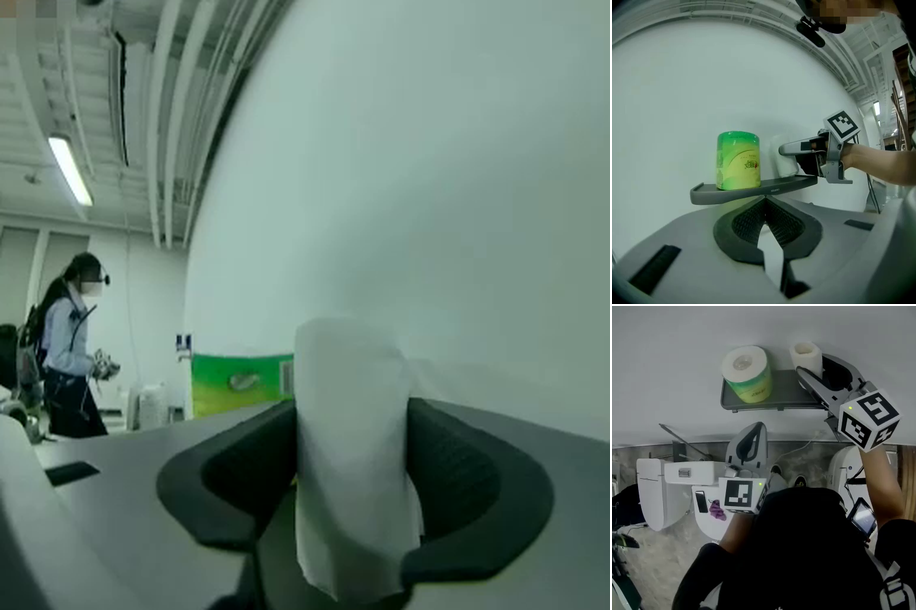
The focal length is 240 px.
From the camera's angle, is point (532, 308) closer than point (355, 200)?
Yes

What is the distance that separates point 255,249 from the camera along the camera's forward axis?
15.46 inches

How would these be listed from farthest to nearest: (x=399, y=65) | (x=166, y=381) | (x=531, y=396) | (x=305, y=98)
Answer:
(x=166, y=381)
(x=305, y=98)
(x=399, y=65)
(x=531, y=396)

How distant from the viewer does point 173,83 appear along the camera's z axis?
1136mm

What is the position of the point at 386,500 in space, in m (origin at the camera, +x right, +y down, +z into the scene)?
(0.029, 0.079, 0.081)

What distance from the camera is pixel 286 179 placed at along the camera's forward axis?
0.975ft

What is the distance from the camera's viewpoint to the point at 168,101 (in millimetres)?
1270

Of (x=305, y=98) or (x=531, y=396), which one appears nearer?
(x=531, y=396)

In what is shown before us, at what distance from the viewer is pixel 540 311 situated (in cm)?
6.6

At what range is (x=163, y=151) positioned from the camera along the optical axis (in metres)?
1.797

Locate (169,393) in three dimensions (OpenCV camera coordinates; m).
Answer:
(-1.773, 1.153, 3.045)

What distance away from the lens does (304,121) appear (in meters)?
0.266

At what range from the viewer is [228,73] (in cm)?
102.8

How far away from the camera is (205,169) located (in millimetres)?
1968

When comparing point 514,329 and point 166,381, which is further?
point 166,381

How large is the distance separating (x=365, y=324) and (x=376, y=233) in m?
0.060

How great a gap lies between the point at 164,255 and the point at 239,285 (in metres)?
3.952

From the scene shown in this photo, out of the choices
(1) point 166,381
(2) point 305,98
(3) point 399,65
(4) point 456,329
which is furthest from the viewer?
(1) point 166,381

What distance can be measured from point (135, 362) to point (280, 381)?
352.5 cm

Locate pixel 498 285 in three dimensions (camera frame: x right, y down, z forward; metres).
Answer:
(0.079, -0.007, 0.081)

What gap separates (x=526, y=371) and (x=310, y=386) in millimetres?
86

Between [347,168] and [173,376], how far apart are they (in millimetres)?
3614

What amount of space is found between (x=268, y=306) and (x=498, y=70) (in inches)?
12.45
